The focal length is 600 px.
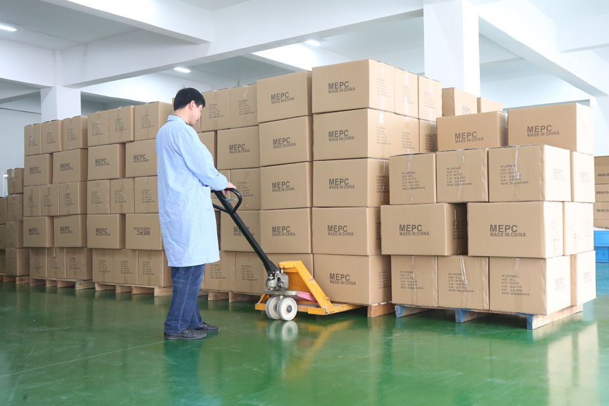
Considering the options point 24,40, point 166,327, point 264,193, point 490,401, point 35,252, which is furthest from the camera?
point 24,40

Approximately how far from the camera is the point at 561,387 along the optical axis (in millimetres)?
2709

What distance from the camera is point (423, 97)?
526 cm

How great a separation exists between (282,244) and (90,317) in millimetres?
1748

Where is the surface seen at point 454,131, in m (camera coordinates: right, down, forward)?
(1.26, -0.60, 5.01)

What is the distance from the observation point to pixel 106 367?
3332 mm

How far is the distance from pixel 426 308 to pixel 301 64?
6597mm

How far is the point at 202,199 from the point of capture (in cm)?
407

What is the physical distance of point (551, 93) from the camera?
13711 millimetres

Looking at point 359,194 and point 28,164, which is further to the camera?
point 28,164

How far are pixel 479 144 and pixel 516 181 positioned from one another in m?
0.87

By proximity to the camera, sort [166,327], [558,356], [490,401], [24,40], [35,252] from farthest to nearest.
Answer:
1. [24,40]
2. [35,252]
3. [166,327]
4. [558,356]
5. [490,401]

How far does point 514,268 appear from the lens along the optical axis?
4.06m

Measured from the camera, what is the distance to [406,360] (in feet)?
10.8

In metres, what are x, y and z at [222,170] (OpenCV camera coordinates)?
(-0.79, -0.32, 5.77)

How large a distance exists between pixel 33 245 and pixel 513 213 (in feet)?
21.0

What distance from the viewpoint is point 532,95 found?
45.4 feet

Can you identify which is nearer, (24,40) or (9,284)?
(9,284)

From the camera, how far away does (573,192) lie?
442cm

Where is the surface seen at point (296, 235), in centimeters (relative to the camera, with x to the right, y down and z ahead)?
(-7, 27, 497)

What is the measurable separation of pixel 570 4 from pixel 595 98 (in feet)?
13.7

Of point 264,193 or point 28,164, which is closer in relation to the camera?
point 264,193

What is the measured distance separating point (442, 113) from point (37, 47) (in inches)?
324
